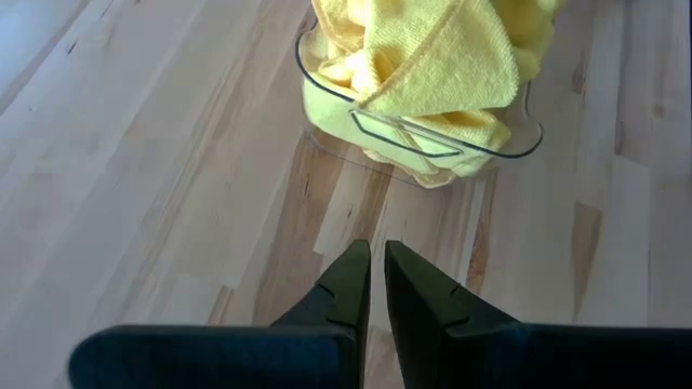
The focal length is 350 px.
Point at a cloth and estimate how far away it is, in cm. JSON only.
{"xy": [428, 61], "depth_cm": 18.3}
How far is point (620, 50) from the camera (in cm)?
41.2
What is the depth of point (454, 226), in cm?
31.3
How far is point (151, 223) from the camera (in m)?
0.271
